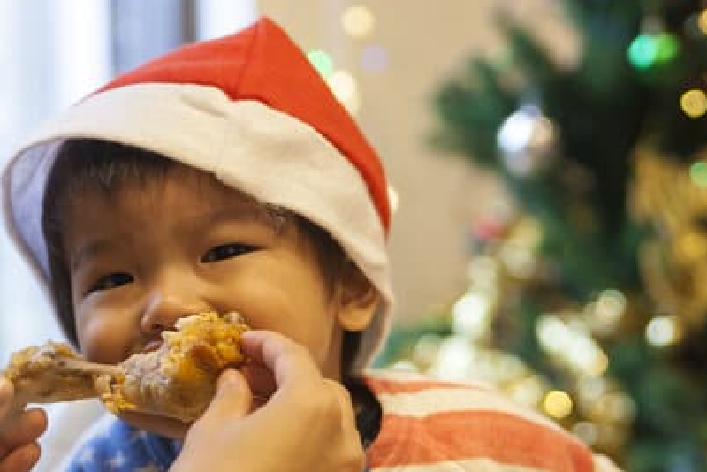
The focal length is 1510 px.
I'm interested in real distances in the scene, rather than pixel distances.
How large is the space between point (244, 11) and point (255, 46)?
1224mm

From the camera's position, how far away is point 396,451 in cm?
115

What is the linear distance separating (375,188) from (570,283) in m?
1.26

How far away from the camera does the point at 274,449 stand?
815 millimetres

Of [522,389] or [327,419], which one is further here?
[522,389]

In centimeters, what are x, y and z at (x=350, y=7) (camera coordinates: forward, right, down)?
(247, 0, -37)

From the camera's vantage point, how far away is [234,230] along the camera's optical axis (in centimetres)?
108

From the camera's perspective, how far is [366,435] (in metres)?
1.15

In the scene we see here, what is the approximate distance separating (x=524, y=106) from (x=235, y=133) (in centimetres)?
132

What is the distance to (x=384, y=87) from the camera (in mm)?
2536

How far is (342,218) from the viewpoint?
112cm

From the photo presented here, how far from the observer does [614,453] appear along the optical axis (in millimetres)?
2329

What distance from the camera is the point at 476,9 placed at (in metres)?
2.65

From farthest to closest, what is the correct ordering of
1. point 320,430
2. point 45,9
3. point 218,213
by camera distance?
point 45,9 > point 218,213 > point 320,430

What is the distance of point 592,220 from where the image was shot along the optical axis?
2.35m

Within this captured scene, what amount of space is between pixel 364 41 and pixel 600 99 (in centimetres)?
42

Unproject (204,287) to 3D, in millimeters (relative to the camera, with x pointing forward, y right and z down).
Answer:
(1062, -106, 36)

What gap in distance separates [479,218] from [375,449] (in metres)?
1.41

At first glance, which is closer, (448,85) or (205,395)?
(205,395)

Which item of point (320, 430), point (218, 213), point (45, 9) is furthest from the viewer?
point (45, 9)

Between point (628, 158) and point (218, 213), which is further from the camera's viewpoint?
point (628, 158)

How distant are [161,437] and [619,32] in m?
1.35

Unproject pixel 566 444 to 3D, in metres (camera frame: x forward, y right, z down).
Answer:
(1.21, 0.17, 0.17)
